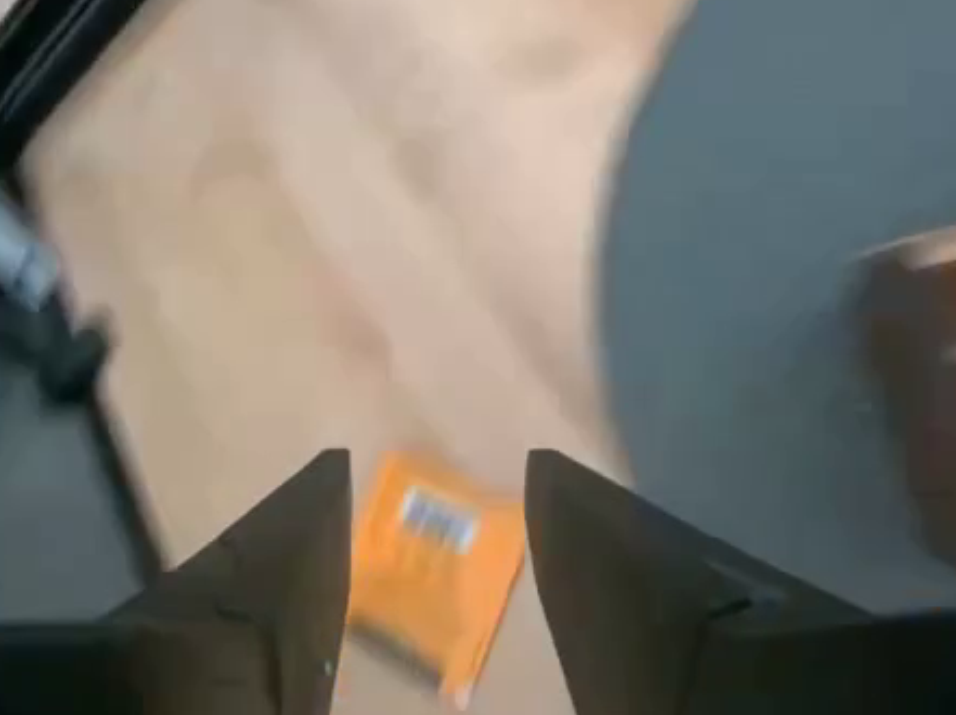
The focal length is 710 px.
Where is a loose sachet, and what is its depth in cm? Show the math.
Pixel: (436, 562)
Edges: (393, 657), (464, 475)
Apparent size = sqrt((464 - 393)^2 + (657 - 475)^2) = 195 px
Physical size ≈ 7.4 cm
Depth = focal length * physical size / apparent size = 710 * 7.4 / 195 = 26.9 cm
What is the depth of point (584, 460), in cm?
24.5
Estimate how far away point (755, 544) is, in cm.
21.4
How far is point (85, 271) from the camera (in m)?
0.401
